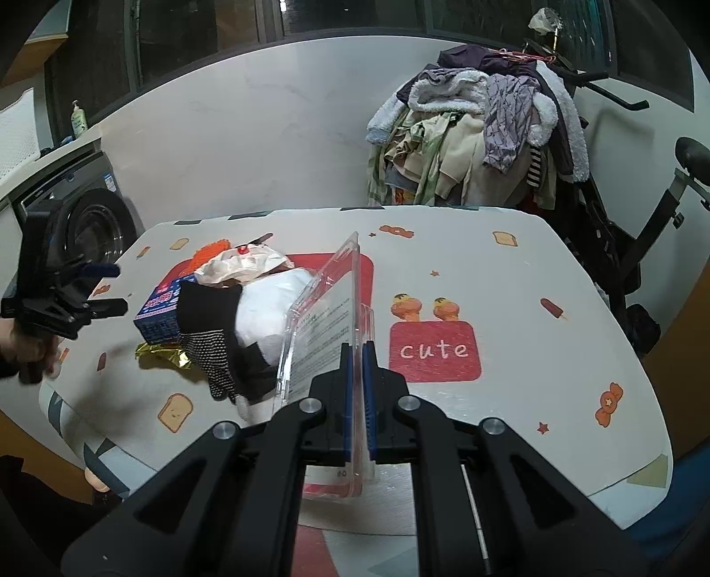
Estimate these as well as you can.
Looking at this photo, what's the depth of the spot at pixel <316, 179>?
45.2 inches.
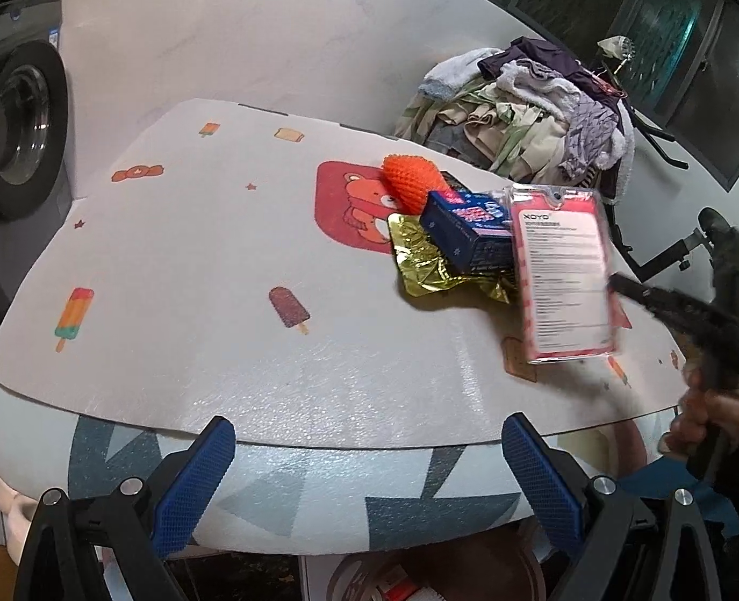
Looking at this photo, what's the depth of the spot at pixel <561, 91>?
28.7 inches.
